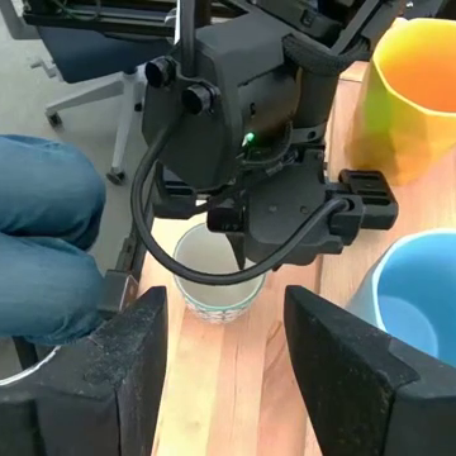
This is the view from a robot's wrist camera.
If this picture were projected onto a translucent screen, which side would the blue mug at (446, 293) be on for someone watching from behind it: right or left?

left

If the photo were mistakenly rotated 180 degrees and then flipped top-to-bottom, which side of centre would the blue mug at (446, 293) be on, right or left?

left

